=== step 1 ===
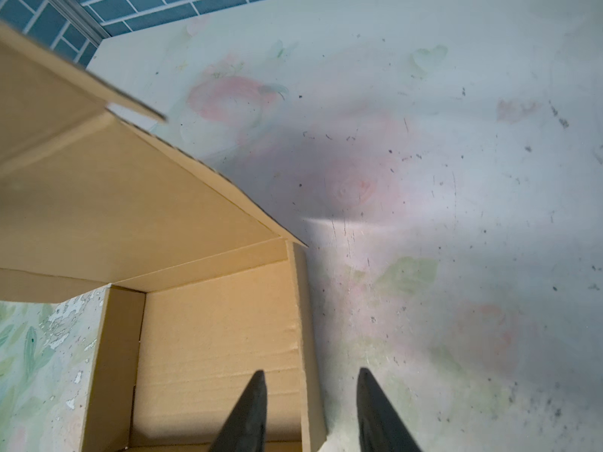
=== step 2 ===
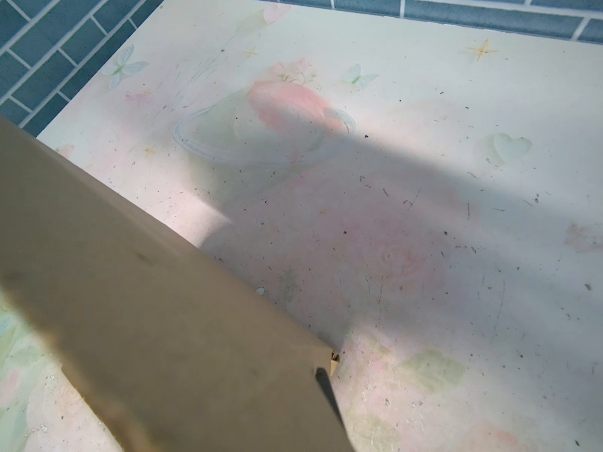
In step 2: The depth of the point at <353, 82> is 35.1 cm.
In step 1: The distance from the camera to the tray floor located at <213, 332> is 24.7 cm.
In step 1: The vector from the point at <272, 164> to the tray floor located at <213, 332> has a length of 18.1 cm.
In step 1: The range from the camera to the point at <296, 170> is 28.5 cm.
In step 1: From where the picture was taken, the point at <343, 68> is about 31.5 cm away.
